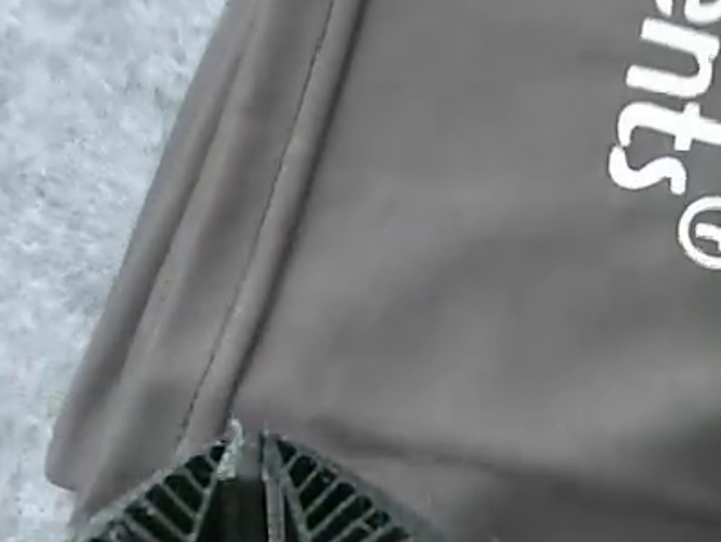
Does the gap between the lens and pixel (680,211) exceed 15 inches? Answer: no
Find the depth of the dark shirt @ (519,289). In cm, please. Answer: It's 15.5 centimeters away.
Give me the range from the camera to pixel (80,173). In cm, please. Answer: The depth is 16.3 centimeters.
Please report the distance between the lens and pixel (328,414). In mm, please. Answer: The camera is 153 millimeters from pixel (328,414).
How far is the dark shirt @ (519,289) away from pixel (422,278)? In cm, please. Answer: The distance is about 1.8 centimeters.
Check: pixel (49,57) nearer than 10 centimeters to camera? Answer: no
